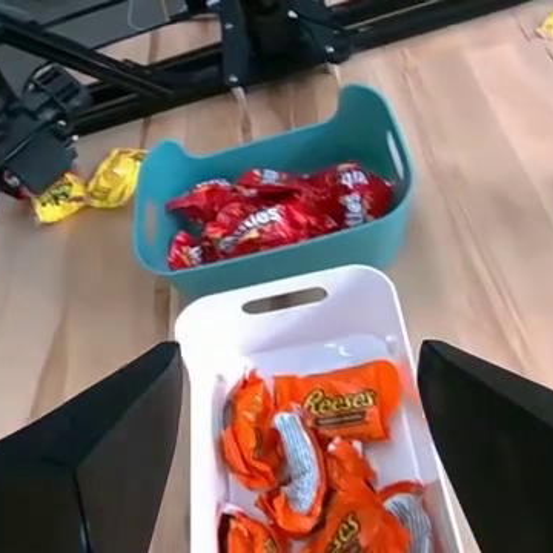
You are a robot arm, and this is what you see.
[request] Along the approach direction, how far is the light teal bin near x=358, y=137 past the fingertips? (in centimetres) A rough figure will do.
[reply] around 34 cm
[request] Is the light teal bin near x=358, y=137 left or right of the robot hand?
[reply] right
